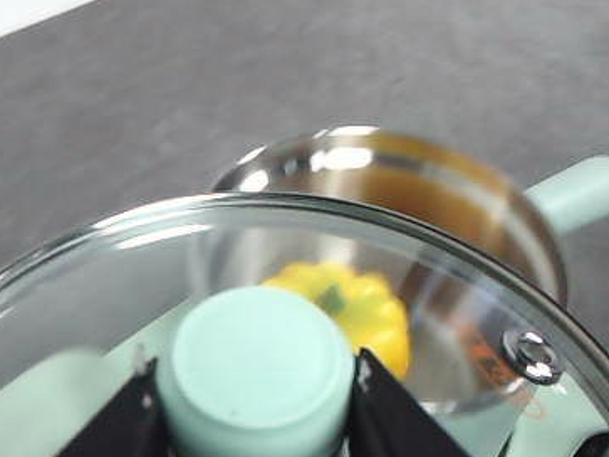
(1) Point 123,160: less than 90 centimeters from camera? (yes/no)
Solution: Yes.
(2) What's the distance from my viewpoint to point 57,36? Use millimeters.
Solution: 676 millimeters.
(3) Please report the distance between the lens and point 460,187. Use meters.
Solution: 0.358 meters.
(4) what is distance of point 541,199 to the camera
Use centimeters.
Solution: 38.9 centimeters.
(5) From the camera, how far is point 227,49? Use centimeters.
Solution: 68.1 centimeters.
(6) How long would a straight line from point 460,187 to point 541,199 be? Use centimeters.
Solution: 5.6 centimeters.
